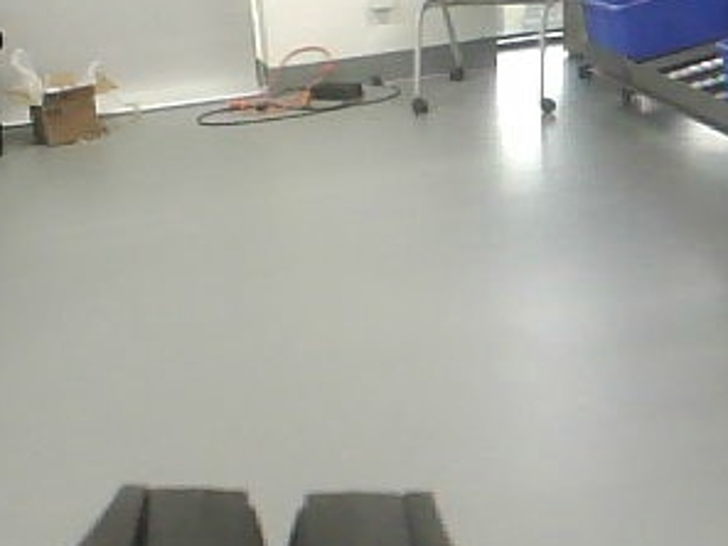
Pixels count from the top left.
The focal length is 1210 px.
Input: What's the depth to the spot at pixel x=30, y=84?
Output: The depth is 4.31 m.
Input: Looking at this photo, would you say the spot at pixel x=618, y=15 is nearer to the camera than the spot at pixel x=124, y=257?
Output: No.
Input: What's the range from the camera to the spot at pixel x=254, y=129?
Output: I'd estimate 4.18 m.
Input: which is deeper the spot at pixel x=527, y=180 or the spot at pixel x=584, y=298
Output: The spot at pixel x=527, y=180.
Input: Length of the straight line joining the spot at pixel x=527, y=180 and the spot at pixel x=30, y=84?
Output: 1.95 m
